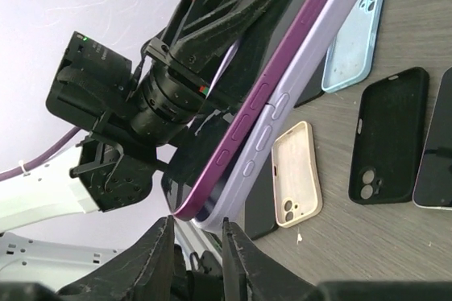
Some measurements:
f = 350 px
1. how much do we shift the wrist sideways to center the fingers on the black phone case at (390,129)
(Unit: centimetres)
I'd say 20.9 cm right.
2. Sideways distance, fingertips to the beige case at (295,170)? (Unit: centimetres)
Maybe 13.4 cm right.
3. Would a 40 cm advance of the TCP along its approach vector fall short of the black phone case at (390,129)?
nope
4. The beige case at (295,170): how far in front of the fingers, along the direction the hand points? (Unit: centimetres)
Estimated 25.6 cm.
